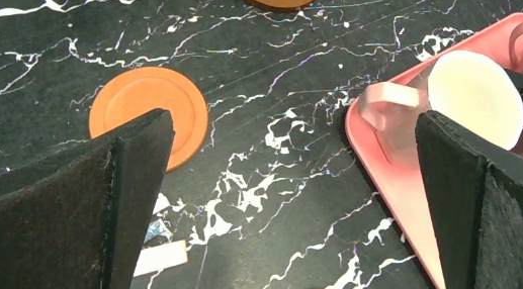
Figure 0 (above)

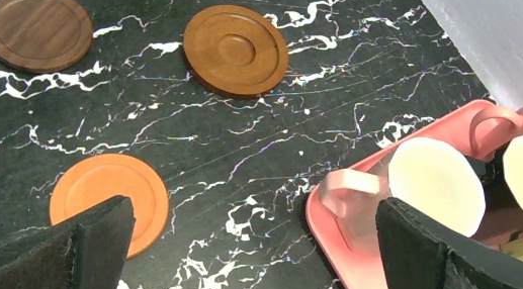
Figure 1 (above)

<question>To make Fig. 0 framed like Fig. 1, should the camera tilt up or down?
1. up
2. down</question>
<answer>1</answer>
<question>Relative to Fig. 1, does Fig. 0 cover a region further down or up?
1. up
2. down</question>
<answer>2</answer>
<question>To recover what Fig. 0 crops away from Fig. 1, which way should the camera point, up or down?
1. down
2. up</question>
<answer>2</answer>
